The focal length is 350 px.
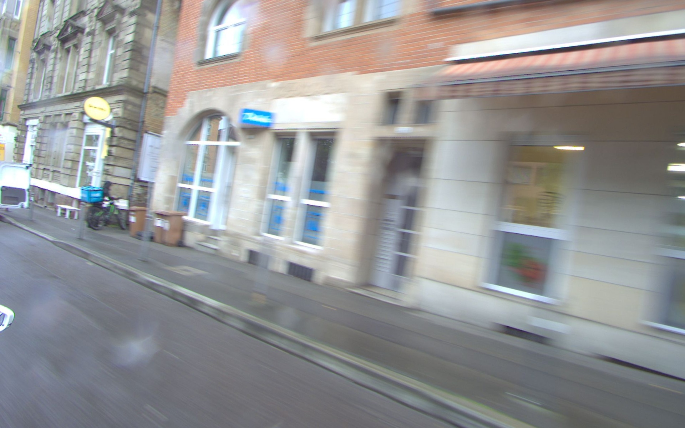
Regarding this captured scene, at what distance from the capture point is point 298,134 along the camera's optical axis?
7821 mm

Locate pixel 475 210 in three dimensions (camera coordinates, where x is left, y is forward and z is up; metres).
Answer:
(-1.99, 5.33, 0.18)

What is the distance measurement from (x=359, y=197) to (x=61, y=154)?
17828mm

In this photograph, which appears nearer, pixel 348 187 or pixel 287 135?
pixel 348 187

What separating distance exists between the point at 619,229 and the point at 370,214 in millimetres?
3719

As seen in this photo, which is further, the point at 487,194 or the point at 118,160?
the point at 118,160

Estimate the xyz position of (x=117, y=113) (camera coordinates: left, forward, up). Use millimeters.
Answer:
(8292, 12915, 3875)

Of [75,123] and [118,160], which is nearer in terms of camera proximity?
[118,160]

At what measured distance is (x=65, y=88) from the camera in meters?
17.4

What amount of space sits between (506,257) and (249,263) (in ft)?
18.0

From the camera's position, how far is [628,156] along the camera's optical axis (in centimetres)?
432

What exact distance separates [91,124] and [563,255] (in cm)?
1805

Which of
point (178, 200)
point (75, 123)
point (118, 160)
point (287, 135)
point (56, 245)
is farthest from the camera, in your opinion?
point (75, 123)

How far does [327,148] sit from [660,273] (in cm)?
1084

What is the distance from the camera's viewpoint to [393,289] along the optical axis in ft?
23.2

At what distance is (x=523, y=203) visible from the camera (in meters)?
8.42

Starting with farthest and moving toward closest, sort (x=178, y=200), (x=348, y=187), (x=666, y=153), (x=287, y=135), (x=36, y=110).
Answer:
(x=36, y=110), (x=178, y=200), (x=287, y=135), (x=348, y=187), (x=666, y=153)

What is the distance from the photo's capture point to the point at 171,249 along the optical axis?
921 centimetres

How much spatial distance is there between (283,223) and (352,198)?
218 centimetres

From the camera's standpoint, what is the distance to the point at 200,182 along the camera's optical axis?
10.4 m

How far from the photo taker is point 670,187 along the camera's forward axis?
4064 mm

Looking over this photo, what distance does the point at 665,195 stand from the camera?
4076 millimetres

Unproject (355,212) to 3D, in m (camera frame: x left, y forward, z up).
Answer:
(-0.21, 6.62, 0.20)
